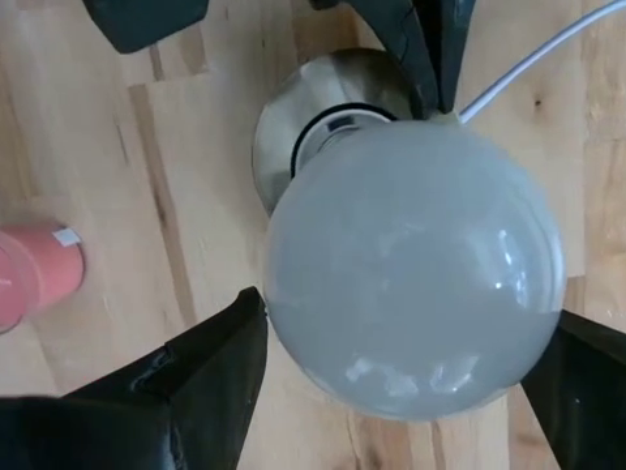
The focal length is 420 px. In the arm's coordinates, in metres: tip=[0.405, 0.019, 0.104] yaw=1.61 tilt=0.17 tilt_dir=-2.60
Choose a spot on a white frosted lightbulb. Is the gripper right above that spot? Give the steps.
White frosted lightbulb: pixel (414, 261)
Going straight down, the gripper lands at: (390, 309)
Error right in the picture ≈ 0.004 m
Error up in the picture ≈ 0.021 m
Picture right, in the arm's axes = (cos(yaw), sin(yaw)) = (cos(1.61), sin(1.61)) = (-0.039, 0.999)
Picture up, in the arm's axes = (-sin(yaw), cos(yaw)) = (-0.999, -0.039)
Move = error right * picture right + error up * picture up = 0.004 * (-0.039, 0.999) + 0.021 * (-0.999, -0.039) = (-0.021, 0.003) m
Goal = tip + move = (0.405, 0.019) + (-0.021, 0.003) = (0.384, 0.022) m
Length of the move = sqrt((-0.021)^2 + 0.003^2) = 0.021 m
Lined up (within 0.02 m)? 0.021 >= 0.02, so no
